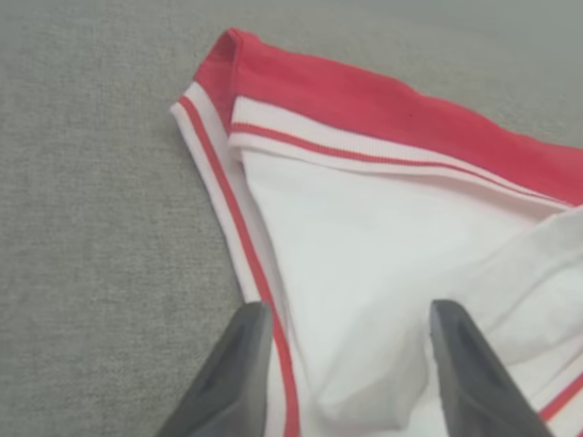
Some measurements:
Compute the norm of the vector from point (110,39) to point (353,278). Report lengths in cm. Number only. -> 14.1
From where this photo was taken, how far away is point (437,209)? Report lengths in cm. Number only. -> 17.6
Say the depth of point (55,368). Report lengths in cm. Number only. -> 12.1
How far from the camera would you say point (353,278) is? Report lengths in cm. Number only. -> 15.2
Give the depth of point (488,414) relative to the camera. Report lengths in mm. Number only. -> 74
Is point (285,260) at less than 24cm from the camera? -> yes
